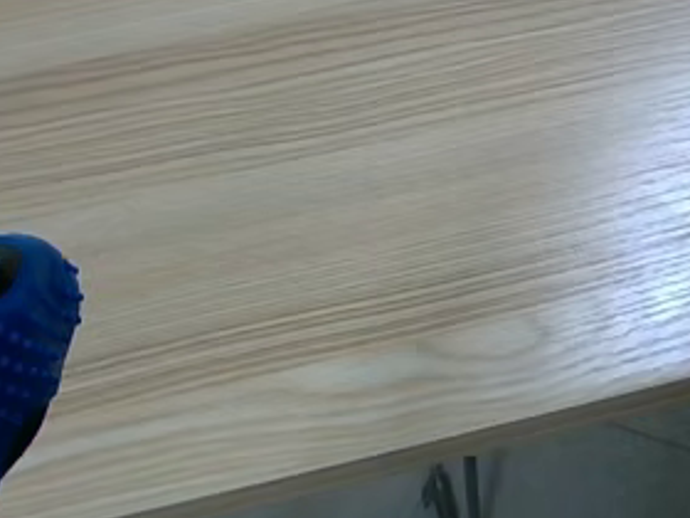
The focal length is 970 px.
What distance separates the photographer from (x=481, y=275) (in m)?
0.326

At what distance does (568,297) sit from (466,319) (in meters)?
0.034

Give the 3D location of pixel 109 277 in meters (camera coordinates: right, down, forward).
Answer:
(-0.083, 0.006, 0.345)

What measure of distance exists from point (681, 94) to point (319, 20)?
0.151 metres

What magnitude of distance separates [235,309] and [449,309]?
0.072m

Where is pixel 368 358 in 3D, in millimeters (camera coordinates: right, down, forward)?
(8, 32, 314)

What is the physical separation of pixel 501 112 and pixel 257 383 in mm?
140

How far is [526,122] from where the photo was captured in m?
0.362

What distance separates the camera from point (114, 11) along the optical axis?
0.428 m

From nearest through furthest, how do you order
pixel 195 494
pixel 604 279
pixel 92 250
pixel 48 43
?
pixel 195 494 → pixel 604 279 → pixel 92 250 → pixel 48 43

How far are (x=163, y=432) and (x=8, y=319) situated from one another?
0.211 m

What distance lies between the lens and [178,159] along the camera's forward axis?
373 millimetres

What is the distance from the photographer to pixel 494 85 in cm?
37.5

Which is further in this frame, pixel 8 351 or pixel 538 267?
pixel 538 267

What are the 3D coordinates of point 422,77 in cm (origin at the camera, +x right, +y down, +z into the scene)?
(3.1, -7.2, 38.1)

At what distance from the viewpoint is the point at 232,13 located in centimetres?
41.7

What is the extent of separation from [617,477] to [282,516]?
0.390 metres

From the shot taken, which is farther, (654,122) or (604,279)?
(654,122)

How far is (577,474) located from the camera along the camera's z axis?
1.114m

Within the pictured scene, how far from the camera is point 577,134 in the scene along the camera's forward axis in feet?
1.167

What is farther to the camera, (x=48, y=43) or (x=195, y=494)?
(x=48, y=43)

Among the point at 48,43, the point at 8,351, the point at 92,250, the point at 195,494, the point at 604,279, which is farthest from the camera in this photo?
the point at 48,43

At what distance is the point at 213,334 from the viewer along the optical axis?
1.070 ft
